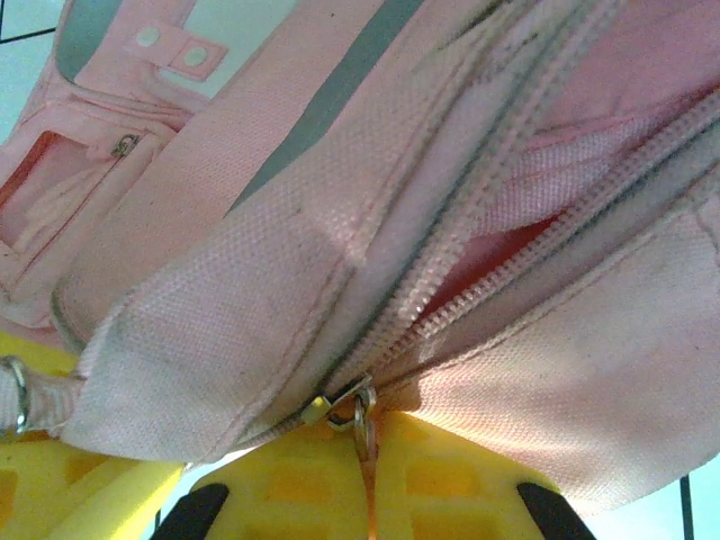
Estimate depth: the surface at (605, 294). 0.090 m
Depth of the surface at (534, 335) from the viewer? 0.091 m
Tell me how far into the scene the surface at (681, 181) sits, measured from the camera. 0.085 m
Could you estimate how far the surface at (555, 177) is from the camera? 0.085 m
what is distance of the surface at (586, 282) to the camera 0.089 m
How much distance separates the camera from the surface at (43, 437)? 0.077 m
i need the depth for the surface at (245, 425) 0.086 m
